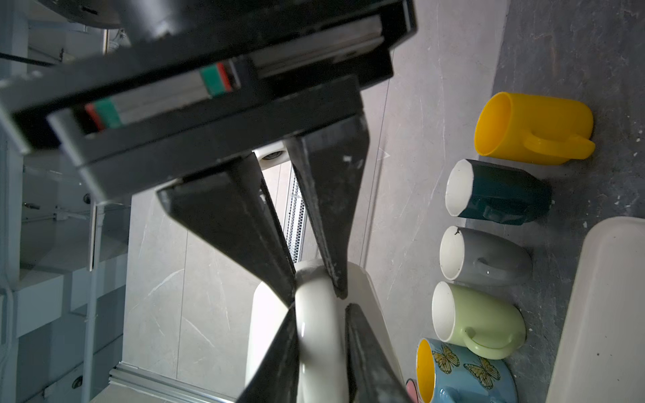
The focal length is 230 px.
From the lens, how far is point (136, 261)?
70.2 cm

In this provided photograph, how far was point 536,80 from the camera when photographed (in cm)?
37.5

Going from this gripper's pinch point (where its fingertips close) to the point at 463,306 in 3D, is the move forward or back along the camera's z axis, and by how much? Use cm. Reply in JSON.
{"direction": "forward", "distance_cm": 23.1}

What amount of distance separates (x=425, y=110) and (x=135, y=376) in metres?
1.14

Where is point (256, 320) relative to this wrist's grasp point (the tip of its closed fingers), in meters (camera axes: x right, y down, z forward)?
(-0.032, 0.009, 0.017)

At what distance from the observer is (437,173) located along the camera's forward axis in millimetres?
567

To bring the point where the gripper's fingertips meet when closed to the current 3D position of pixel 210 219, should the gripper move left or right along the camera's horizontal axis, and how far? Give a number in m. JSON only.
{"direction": "left", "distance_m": 0.030}

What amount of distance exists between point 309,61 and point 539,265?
0.42 m

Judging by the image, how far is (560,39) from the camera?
34.0 centimetres

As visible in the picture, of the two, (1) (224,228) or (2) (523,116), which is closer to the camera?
(1) (224,228)

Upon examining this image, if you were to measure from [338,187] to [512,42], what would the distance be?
0.61m

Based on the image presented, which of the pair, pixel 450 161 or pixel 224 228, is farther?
pixel 450 161

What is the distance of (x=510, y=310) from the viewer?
332 mm

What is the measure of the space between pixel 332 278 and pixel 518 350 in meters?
0.41

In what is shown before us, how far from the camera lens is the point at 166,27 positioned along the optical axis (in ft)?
0.18

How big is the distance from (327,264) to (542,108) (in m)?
0.34

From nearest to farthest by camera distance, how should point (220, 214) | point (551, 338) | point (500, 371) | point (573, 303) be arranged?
point (220, 214)
point (573, 303)
point (551, 338)
point (500, 371)

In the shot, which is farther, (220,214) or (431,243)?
(431,243)

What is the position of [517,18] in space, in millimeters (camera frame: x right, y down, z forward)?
(390, -323, 451)

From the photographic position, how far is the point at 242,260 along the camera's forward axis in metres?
0.07

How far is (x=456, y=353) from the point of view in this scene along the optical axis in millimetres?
348

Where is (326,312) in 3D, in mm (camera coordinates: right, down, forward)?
(1, 41, 82)

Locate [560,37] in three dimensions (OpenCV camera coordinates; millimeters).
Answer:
(361, -217, 340)

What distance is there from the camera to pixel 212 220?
2.44 inches

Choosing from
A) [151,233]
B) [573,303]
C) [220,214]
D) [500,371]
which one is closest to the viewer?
[220,214]

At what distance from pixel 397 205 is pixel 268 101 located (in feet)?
1.88

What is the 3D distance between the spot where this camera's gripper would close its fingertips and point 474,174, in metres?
0.32
